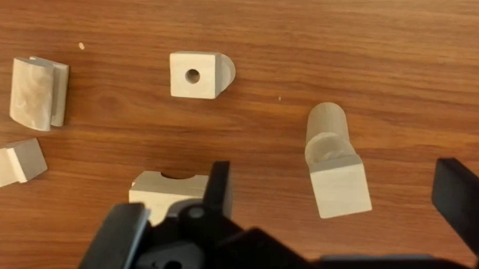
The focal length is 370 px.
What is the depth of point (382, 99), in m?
0.306
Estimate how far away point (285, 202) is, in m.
0.334
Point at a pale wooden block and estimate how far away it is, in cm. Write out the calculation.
Pixel: (201, 78)
Endpoints: (202, 52), (202, 98)
Span in pixels = 98 - 52 = 46 px
Physical span: about 3.1 cm
Depth = focal length * physical span / span in pixels = 370 * 3.1 / 46 = 24.9 cm
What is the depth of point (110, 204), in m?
0.346
